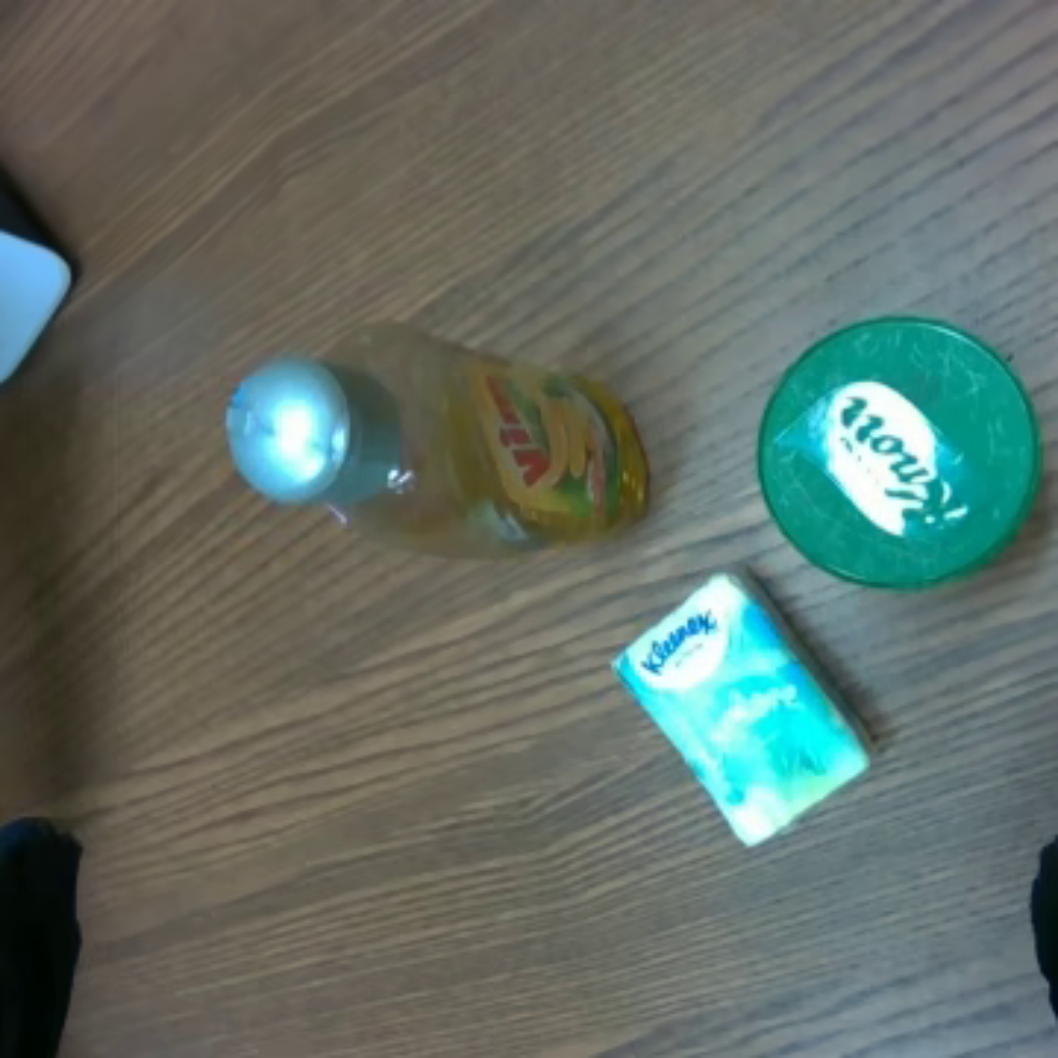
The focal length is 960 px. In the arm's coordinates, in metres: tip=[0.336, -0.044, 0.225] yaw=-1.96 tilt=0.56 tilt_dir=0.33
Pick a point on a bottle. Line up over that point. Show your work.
Bottle: pixel (465, 454)
Going straight down, the gripper lands at: (859, 624)
Offset right in the image ~ -0.078 m
Offset up in the image ~ 0.050 m
Image right, in the arm's axes = (cos(yaw), sin(yaw)) = (cos(-1.96), sin(-1.96)) = (-0.379, -0.925)
Image up, in the arm's axes = (-sin(yaw), cos(yaw)) = (0.925, -0.379)
Move = offset right * image right + offset up * image up = -0.078 * (-0.379, -0.925) + 0.050 * (0.925, -0.379) = (0.076, 0.053) m
Target = tip + move = (0.336, -0.044) + (0.076, 0.053) = (0.412, 0.009) m
Distance to move = sqrt(0.076**2 + 0.053**2) = 0.093 m
Lined up before moving (within 0.02 m)? 0.093 >= 0.02, so no
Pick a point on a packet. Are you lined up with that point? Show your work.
Packet: pixel (727, 686)
Going straight down, the gripper lands at: (859, 624)
Offset right in the image ~ -0.036 m
Offset up in the image ~ -0.017 m
Image right, in the arm's axes = (cos(yaw), sin(yaw)) = (cos(-1.96), sin(-1.96)) = (-0.379, -0.925)
Image up, in the arm's axes = (-sin(yaw), cos(yaw)) = (0.925, -0.379)
Move = offset right * image right + offset up * image up = -0.036 * (-0.379, -0.925) + (-0.017) * (0.925, -0.379) = (-0.002, 0.040) m
Target = tip + move = (0.336, -0.044) + (-0.002, 0.040) = (0.334, -0.004) m
Distance to move = sqrt((-0.002)**2 + 0.040**2) = 0.040 m
Lined up (within 0.02 m)? 0.040 >= 0.02, so no
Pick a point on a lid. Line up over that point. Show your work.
Lid: pixel (897, 436)
Going straight down, the gripper lands at: (859, 624)
Offset right in the image ~ 0.018 m
Offset up in the image ~ 0.055 m
Image right, in the arm's axes = (cos(yaw), sin(yaw)) = (cos(-1.96), sin(-1.96)) = (-0.379, -0.925)
Image up, in the arm's axes = (-sin(yaw), cos(yaw)) = (0.925, -0.379)
Move = offset right * image right + offset up * image up = 0.018 * (-0.379, -0.925) + 0.055 * (0.925, -0.379) = (0.044, -0.037) m
Target = tip + move = (0.336, -0.044) + (0.044, -0.037) = (0.380, -0.081) m
Distance to move = sqrt(0.044**2 + (-0.037)**2) = 0.057 m
Lined up before moving (within 0.02 m)? 0.057 >= 0.02, so no
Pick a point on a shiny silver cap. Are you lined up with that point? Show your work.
Shiny silver cap: pixel (315, 451)
Going straight down, the gripper lands at: (859, 624)
Offset right in the image ~ -0.090 m
Offset up in the image ~ 0.050 m
Image right, in the arm's axes = (cos(yaw), sin(yaw)) = (cos(-1.96), sin(-1.96)) = (-0.379, -0.925)
Image up, in the arm's axes = (-sin(yaw), cos(yaw)) = (0.925, -0.379)
Move = offset right * image right + offset up * image up = -0.090 * (-0.379, -0.925) + 0.050 * (0.925, -0.379) = (0.080, 0.064) m
Target = tip + move = (0.336, -0.044) + (0.080, 0.064) = (0.416, 0.020) m
Distance to move = sqrt(0.080**2 + 0.064**2) = 0.102 m
Lined up (within 0.02 m)? 0.102 >= 0.02, so no
